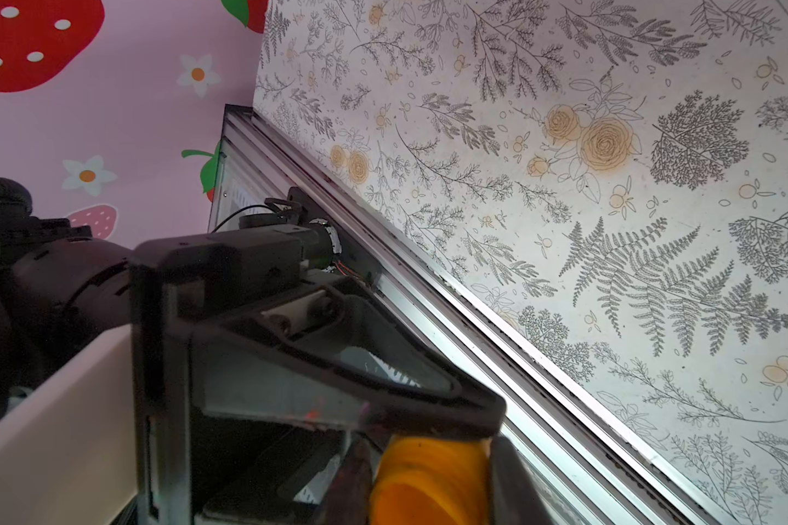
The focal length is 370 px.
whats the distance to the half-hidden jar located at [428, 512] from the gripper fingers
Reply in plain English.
Straight-line range from the fingertips to the half-hidden jar located at [428, 512]: 1.6 cm.
